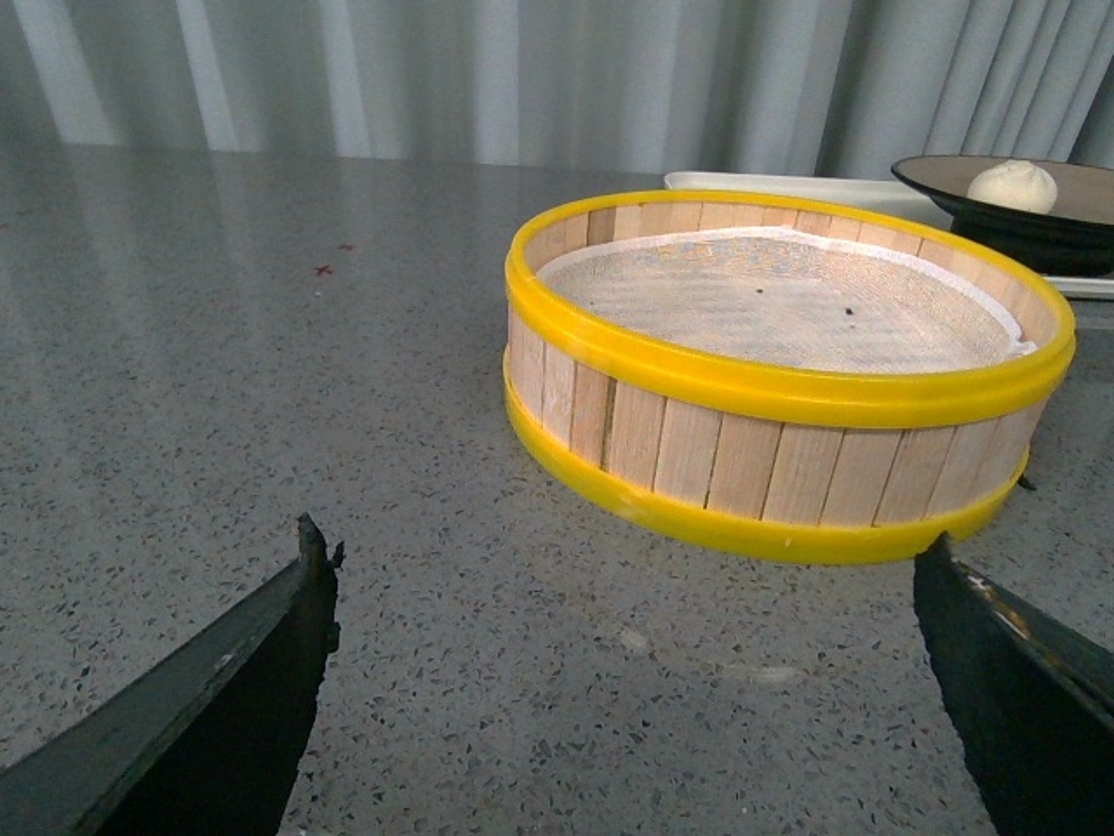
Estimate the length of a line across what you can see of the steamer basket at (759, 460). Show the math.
Physical size ≈ 18.0 cm
Edge pixels: (509, 333), (1036, 420)
Size in the image = √((1036 - 509)² + (420 - 333)²) = 534 px
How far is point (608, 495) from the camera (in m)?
0.236
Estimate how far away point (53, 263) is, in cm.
42.4
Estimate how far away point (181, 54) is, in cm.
69.4
